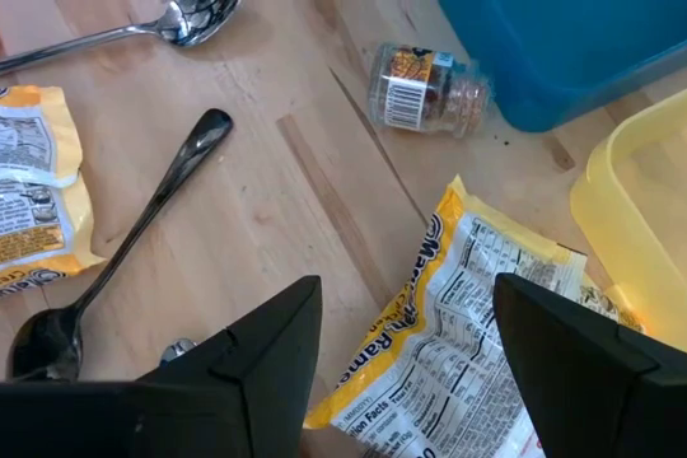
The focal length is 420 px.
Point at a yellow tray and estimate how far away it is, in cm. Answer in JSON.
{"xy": [680, 190], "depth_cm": 21.7}
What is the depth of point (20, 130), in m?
0.23
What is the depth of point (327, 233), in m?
0.23
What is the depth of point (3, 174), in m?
0.21
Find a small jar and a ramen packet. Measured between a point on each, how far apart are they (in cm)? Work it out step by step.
Small jar: at (431, 90), depth ≈ 19.7 cm
Ramen packet: at (32, 218), depth ≈ 21.2 cm
Offset in the image plane ≈ 21.3 cm
Depth offset = 21.2 - 19.7 = 1.5 cm
Straight-line distance = sqrt(offset in the image plane^2 + depth offset^2) = sqrt(21.3^2 + 1.5^2) = 21.4 cm
